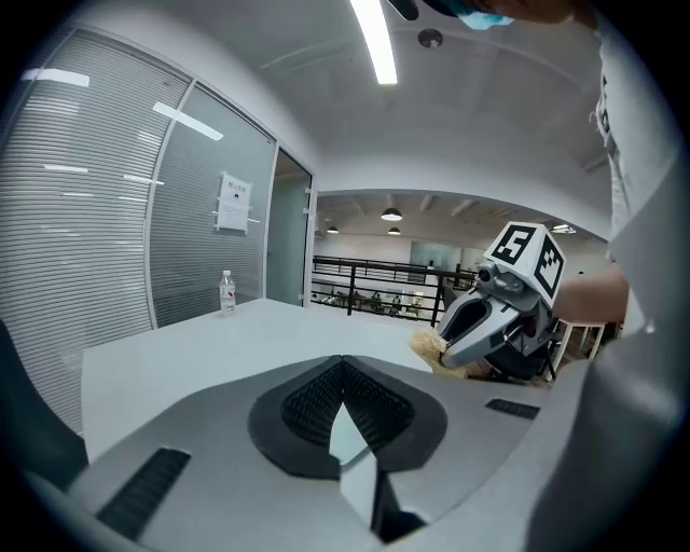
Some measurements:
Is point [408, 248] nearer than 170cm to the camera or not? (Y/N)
N
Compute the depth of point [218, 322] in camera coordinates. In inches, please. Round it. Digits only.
23
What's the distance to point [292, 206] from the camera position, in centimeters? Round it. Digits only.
208
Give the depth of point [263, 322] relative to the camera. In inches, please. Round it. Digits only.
25
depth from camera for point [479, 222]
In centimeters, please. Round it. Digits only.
351
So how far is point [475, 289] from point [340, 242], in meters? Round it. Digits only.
4.59
